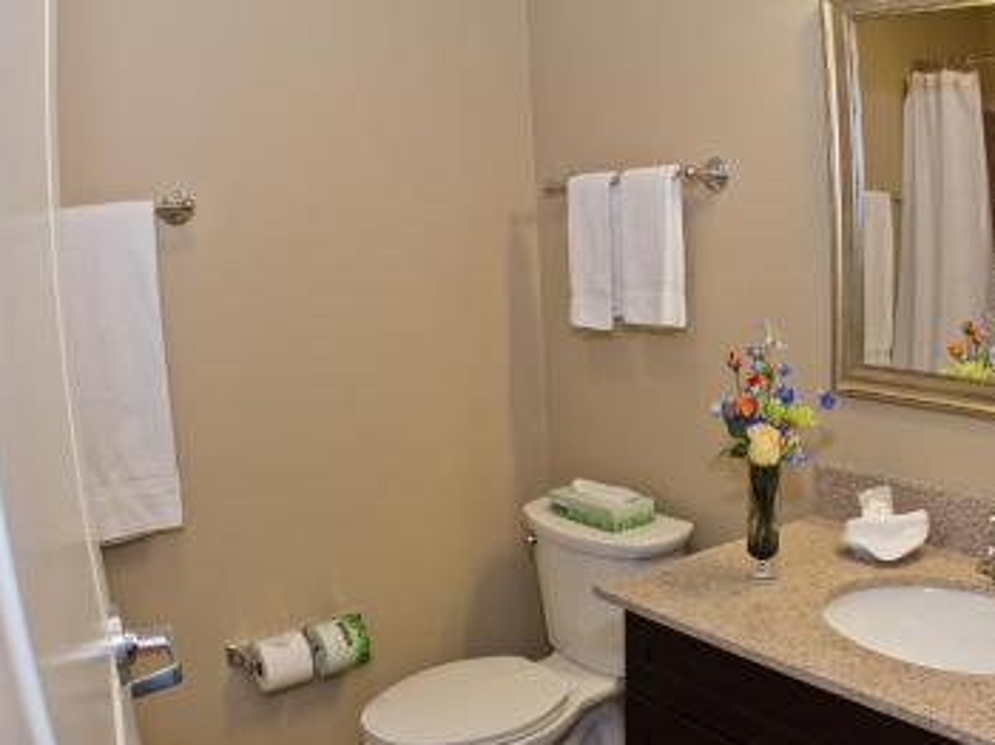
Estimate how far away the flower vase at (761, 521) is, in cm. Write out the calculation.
Edge pixels: (763, 465), (761, 578)
Real size ≈ 19.6 cm
Apparent size = sqrt((763 - 761)^2 + (578 - 465)^2) = 113 px
Focal length ≈ 1000 px
Distance from the camera = focal length * real size / apparent size = 1000 * 19.6 / 113 = 173.5 cm
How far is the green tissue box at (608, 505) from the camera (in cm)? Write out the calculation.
Edge pixels: (549, 494), (655, 518)
Real size ≈ 25.1 cm
Apparent size = sqrt((655 - 549)^2 + (518 - 494)^2) = 109 px
Distance from the camera = focal length * real size / apparent size = 1000 * 25.1 / 109 = 230.3 cm
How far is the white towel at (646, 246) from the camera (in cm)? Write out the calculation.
Edge pixels: (648, 166), (653, 328)
Real size ≈ 34.5 cm
Apparent size = sqrt((653 - 648)^2 + (328 - 166)^2) = 162 px
Distance from the camera = focal length * real size / apparent size = 1000 * 34.5 / 162 = 213.0 cm
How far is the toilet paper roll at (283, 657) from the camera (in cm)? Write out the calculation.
Edge pixels: (255, 675), (313, 658)
Real size ≈ 14.1 cm
Apparent size = sqrt((313 - 255)^2 + (675 - 658)^2) = 60 px
Distance from the camera = focal length * real size / apparent size = 1000 * 14.1 / 60 = 235.0 cm
